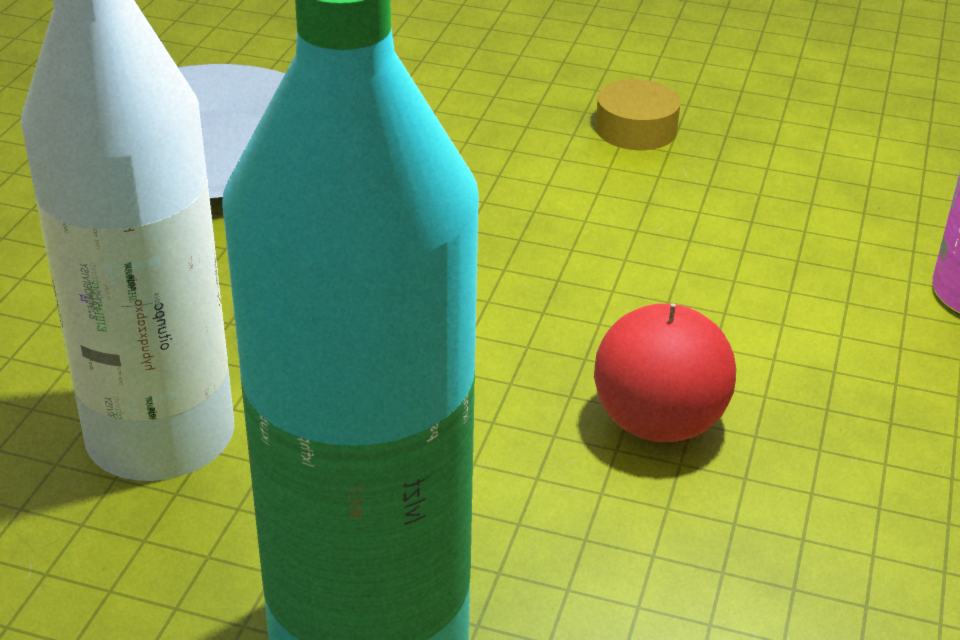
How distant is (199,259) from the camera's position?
66.7 centimetres

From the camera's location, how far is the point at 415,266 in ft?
1.571

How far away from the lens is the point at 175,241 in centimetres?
64.8

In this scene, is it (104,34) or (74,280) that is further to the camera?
(74,280)

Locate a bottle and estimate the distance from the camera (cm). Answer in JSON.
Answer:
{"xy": [356, 340], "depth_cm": 48.9}

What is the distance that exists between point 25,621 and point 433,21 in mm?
620

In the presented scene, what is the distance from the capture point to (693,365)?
27.98 inches

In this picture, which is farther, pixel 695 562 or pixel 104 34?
pixel 695 562

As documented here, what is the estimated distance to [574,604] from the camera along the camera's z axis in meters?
0.665

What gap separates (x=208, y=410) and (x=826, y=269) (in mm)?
383

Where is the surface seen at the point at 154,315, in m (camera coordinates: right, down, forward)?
(-0.147, -0.002, 0.663)

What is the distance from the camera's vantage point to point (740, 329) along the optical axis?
827 mm

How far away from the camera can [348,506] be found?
537 mm

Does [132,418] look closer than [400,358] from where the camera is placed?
No

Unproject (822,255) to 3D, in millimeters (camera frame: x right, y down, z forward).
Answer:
(207, -39, 887)

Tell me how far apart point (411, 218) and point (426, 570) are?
0.532 ft

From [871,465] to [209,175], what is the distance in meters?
0.452

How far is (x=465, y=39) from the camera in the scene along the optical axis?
110.2cm
